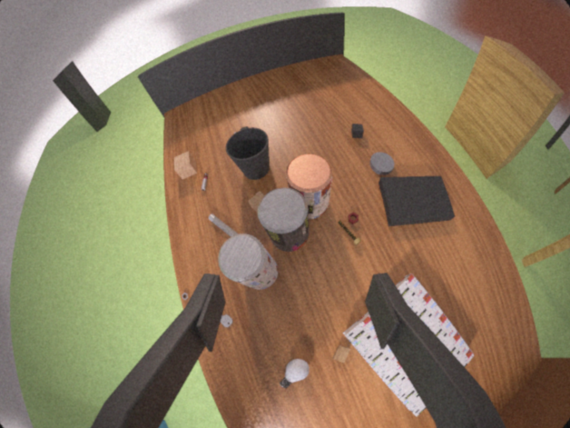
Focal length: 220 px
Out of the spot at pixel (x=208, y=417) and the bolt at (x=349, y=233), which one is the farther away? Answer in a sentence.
Measured from the camera, the farther of the spot at pixel (x=208, y=417) and the bolt at (x=349, y=233) is the spot at pixel (x=208, y=417).
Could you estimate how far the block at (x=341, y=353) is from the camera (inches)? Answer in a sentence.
The camera is separated from the block at (x=341, y=353) by 12.0 inches.
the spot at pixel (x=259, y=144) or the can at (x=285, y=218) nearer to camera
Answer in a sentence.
Of the spot at pixel (x=259, y=144) and the can at (x=285, y=218), the one in front from the camera's view is the can at (x=285, y=218).
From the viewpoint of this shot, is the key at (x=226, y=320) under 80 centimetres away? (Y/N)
Y.
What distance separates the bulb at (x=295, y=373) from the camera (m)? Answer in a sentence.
Looking through the camera, the bulb at (x=295, y=373) is about 0.278 metres away.
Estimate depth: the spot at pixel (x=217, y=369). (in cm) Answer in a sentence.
Relative to the camera, the spot at pixel (x=217, y=369) sits at a depth of 32.0 centimetres.
